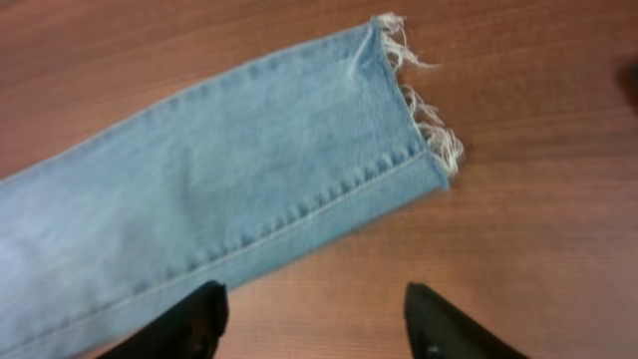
Operator: How far are the gripper fingertips from the deep blue garment seen at (280, 154), in cm? Format: JSON
Robot: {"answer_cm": 14.4}
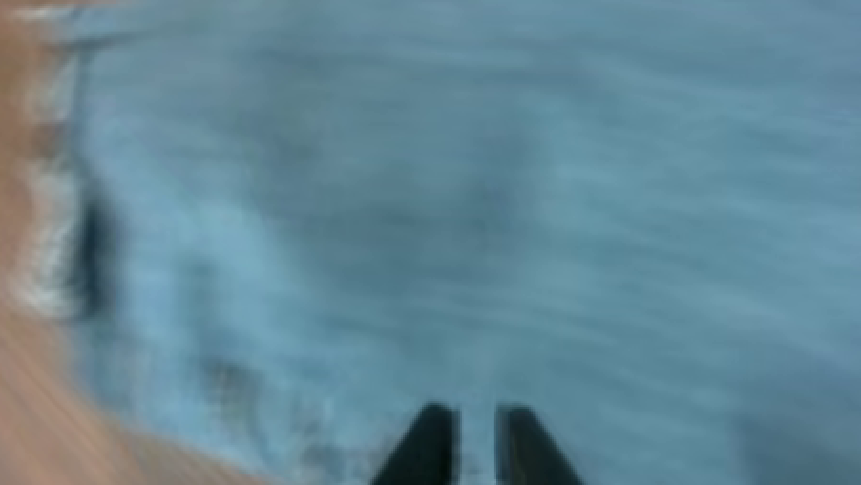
Operator: How far are the gripper fingertips from the deep blue garment seen at (617, 155), in cm? Format: JSON
Robot: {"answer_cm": 13.4}
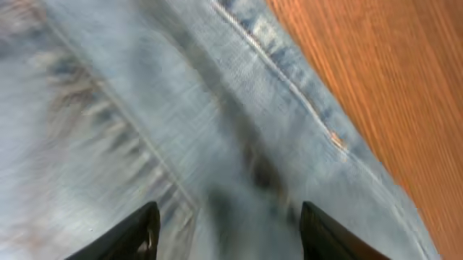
Operator: How far are the gripper fingertips from the jeans seen at (168, 100), in cm? Format: JSON
Robot: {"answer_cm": 6.6}
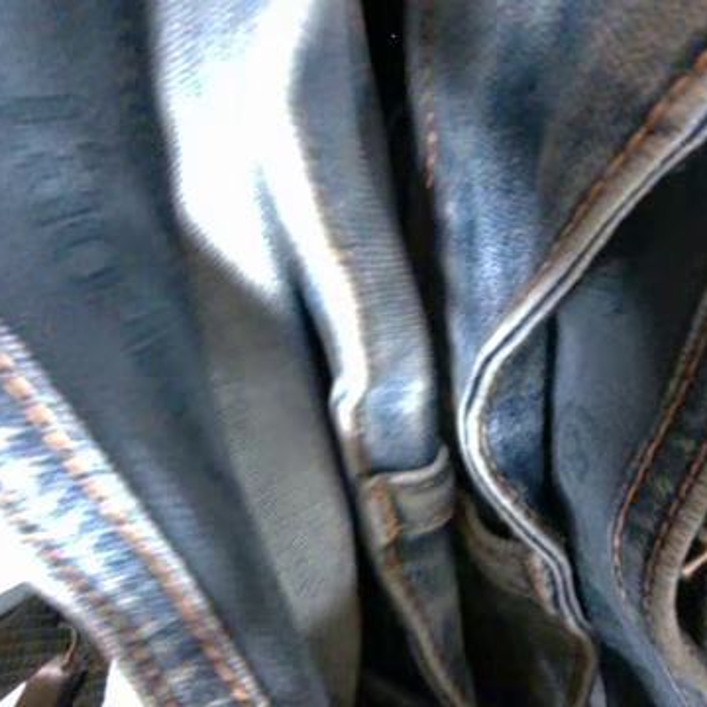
Operator: How far are the gripper fingertips from the jeans seen at (336, 283), in cm? Format: JSON
Robot: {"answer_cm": 4.6}
